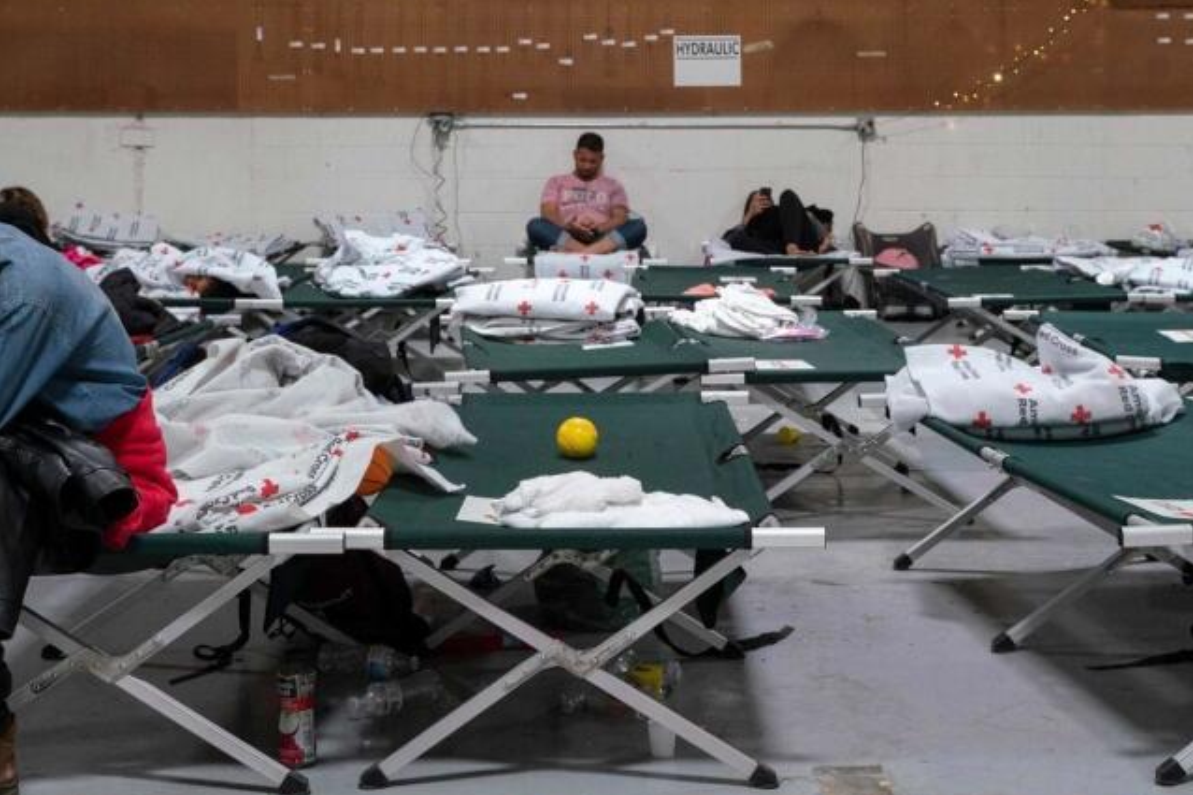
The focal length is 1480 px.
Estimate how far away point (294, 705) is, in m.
2.441
